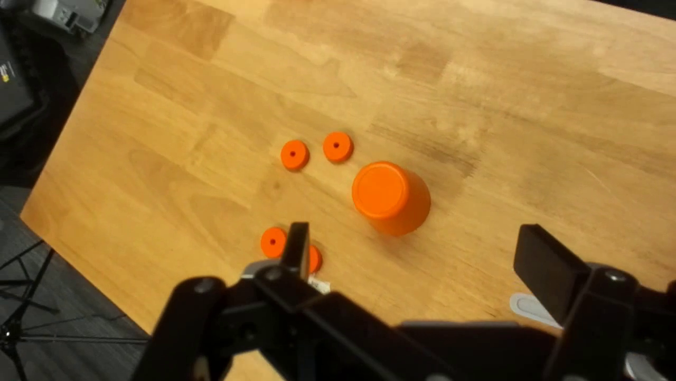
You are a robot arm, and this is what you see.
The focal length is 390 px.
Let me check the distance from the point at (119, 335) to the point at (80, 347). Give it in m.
About 0.195 m.

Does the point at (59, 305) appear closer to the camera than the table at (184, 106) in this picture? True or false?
False.

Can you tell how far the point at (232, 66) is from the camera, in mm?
About 553 mm.

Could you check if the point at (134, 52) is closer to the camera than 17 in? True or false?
False.

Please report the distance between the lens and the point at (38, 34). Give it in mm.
About 1654 mm.

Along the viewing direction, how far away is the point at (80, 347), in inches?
About 60.0 in.

